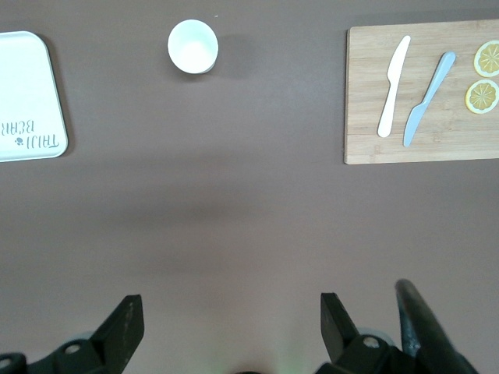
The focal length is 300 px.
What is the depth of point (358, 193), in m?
0.589
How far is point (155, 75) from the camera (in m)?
0.543
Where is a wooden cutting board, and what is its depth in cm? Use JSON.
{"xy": [367, 117], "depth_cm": 54.7}
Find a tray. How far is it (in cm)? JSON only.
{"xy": [27, 70], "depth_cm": 53.8}
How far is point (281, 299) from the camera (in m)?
0.642
